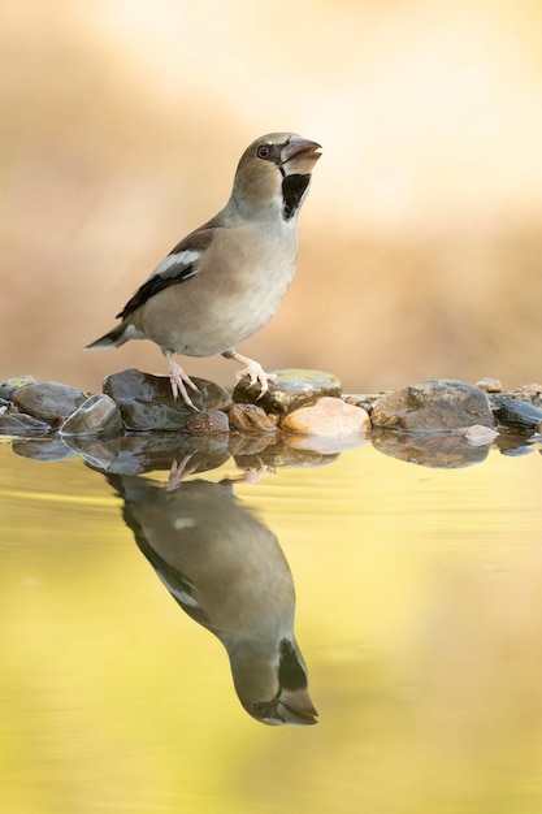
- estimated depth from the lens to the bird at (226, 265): 80.3 centimeters
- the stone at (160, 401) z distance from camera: 87.2 centimeters
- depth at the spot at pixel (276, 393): 89.1 centimeters
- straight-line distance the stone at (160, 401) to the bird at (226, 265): 10.4 centimeters
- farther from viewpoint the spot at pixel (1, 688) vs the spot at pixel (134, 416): The spot at pixel (134, 416)
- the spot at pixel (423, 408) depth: 89.6 centimeters
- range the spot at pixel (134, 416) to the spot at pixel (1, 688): 40.8 centimeters
